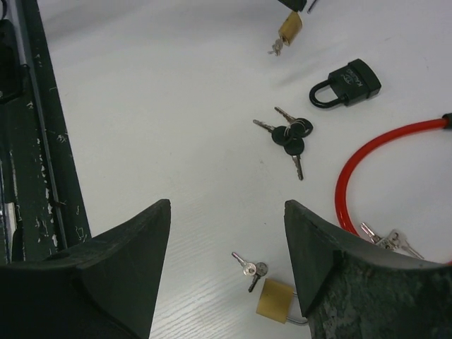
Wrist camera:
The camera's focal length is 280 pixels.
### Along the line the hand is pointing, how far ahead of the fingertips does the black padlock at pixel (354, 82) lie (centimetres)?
24.6

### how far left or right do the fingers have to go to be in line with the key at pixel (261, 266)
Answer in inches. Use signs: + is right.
1.5

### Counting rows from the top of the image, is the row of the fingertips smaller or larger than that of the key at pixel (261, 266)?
smaller

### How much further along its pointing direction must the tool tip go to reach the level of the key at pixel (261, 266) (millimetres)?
37

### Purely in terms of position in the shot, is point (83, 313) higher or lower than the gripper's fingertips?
lower

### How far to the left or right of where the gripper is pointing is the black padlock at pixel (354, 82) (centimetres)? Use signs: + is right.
16.8

